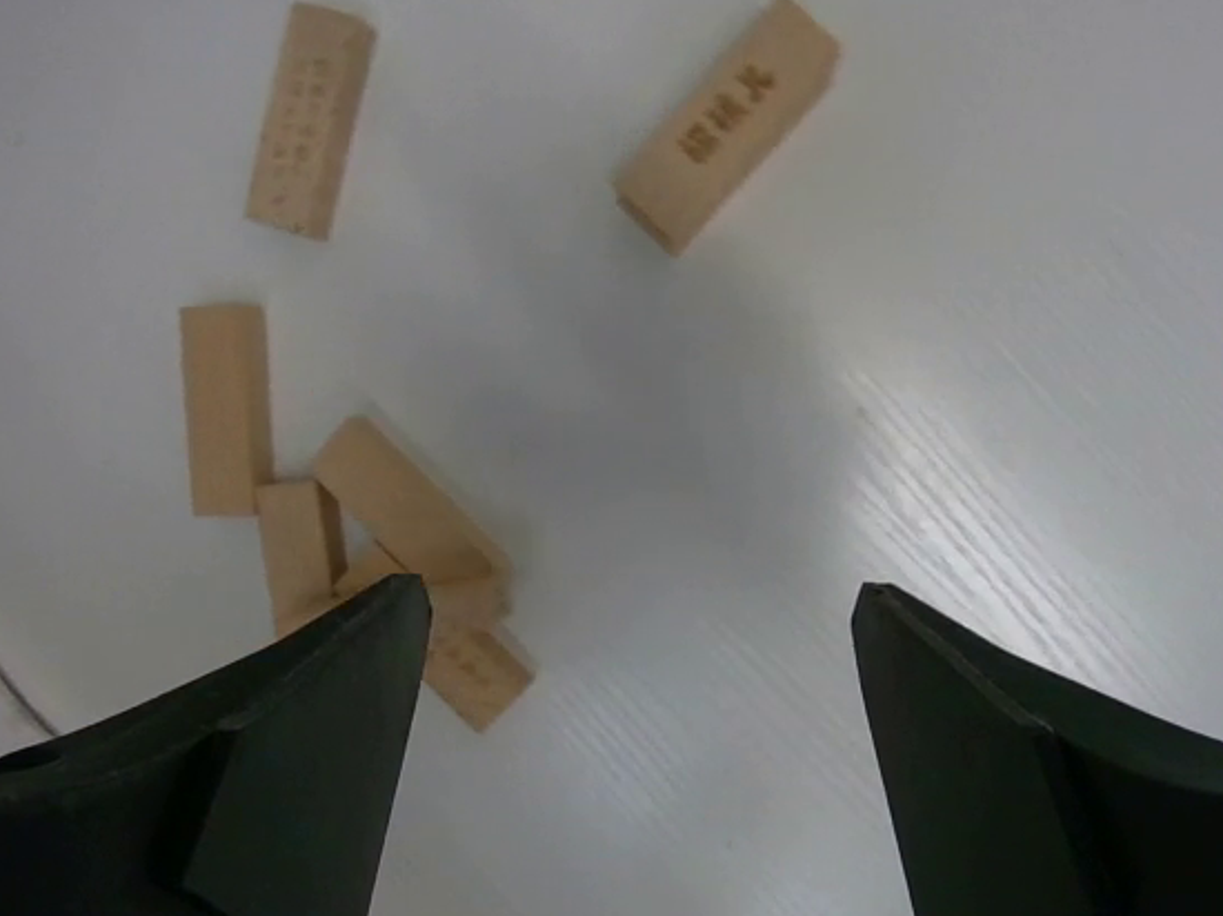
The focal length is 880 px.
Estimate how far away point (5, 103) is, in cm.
32.2
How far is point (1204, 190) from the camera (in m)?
0.27
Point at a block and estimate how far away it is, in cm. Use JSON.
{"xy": [770, 78], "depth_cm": 25.8}
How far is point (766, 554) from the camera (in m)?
0.30
